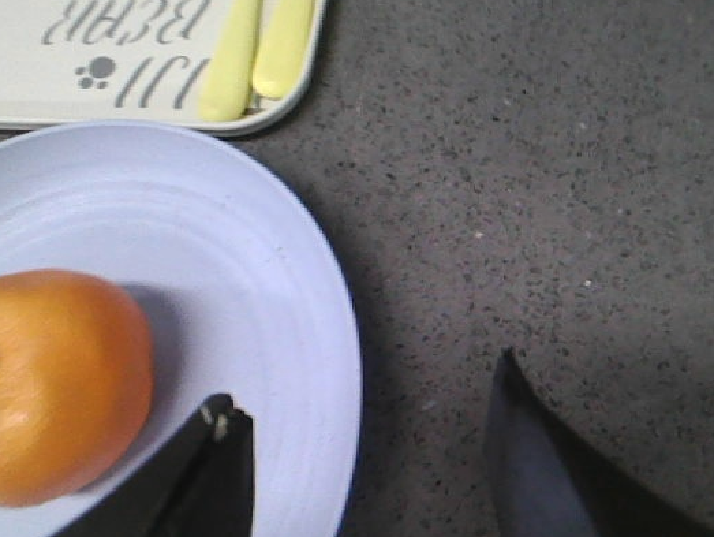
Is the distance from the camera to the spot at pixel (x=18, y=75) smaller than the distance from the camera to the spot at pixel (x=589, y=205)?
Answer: nope
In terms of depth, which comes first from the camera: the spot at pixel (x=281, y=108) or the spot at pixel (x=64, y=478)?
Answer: the spot at pixel (x=64, y=478)
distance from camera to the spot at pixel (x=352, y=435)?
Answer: 8.0 in
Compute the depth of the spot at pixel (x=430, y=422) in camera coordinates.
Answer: 9.1 in
